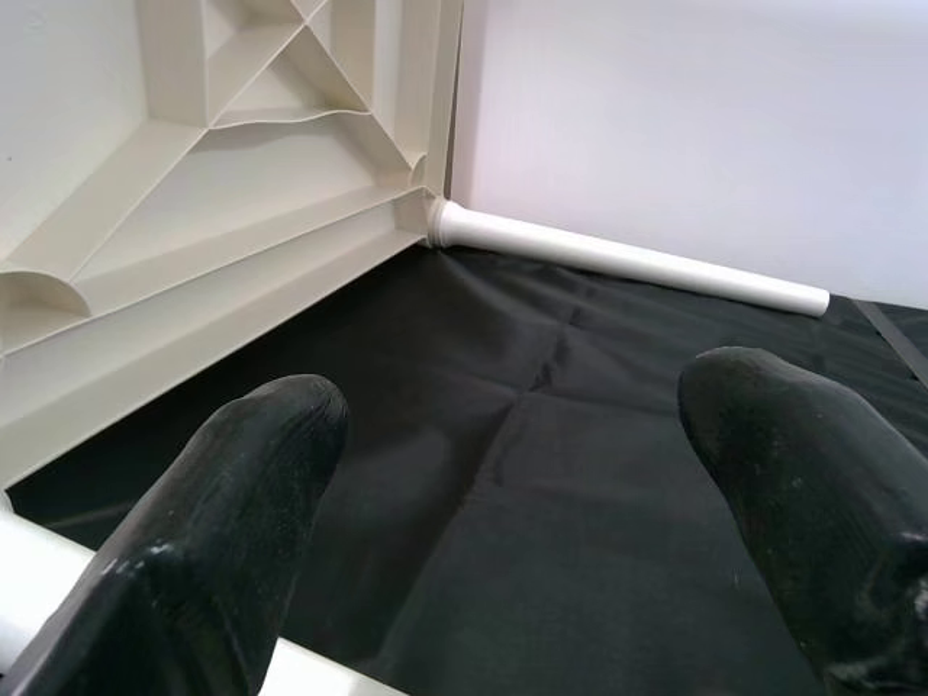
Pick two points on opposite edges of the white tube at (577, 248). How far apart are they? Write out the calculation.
Real size ≈ 39.1 cm
Edge pixels: (432, 221), (829, 295)
Size in pixels = sqrt((829 - 432)^2 + (295 - 221)^2) = 404 px
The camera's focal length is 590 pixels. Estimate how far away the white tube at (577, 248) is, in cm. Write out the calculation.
Depth = focal length * real size / size in pixels = 590 * 39.1 / 404 = 57.1 cm
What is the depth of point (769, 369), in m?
0.084
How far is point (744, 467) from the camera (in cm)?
8.0
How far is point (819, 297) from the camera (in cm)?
56.3
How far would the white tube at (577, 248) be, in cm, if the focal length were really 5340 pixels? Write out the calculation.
Depth = focal length * real size / size in pixels = 5340 * 39.1 / 404 = 516.8 cm
